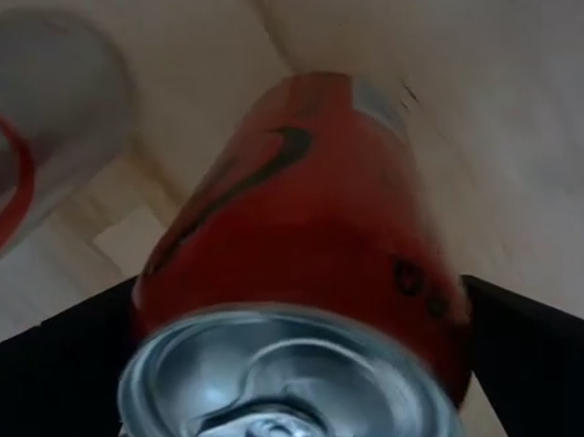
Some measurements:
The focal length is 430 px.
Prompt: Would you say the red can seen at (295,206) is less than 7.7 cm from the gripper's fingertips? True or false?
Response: True.

